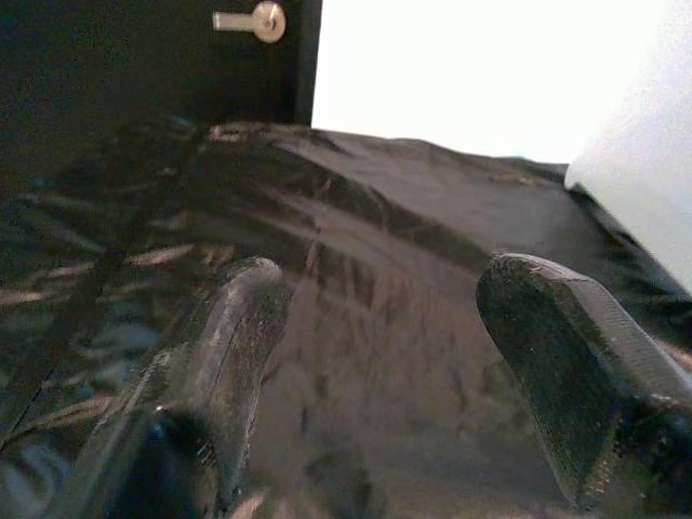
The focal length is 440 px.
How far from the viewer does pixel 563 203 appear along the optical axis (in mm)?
568

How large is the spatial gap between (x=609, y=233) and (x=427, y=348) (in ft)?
1.14

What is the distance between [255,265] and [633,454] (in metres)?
0.07

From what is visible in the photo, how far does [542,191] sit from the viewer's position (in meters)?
0.60

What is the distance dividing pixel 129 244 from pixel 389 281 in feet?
0.65

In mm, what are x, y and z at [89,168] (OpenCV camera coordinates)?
(-262, -92, 433)

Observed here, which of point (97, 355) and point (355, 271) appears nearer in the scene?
point (97, 355)

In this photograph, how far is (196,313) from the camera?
0.07 metres

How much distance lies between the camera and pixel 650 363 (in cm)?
6.1

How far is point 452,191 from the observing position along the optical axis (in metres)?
0.53

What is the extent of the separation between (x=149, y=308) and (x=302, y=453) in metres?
0.14

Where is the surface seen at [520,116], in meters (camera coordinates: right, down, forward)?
(0.294, -0.253, 0.766)

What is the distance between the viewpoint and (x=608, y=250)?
0.46 metres

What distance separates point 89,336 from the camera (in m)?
0.24

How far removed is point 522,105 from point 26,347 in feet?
2.54

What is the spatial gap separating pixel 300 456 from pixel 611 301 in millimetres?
162

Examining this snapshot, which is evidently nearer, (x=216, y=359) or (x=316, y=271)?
(x=216, y=359)

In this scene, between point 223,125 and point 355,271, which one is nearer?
point 355,271

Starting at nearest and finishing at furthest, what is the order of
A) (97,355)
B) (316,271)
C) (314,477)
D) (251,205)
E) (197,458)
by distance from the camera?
1. (197,458)
2. (314,477)
3. (97,355)
4. (316,271)
5. (251,205)

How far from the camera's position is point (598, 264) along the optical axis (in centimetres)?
43.0

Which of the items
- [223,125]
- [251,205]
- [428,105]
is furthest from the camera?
[428,105]

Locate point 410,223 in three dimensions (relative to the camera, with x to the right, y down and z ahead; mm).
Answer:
(56, -36, 428)

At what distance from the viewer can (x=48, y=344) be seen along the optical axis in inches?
9.22
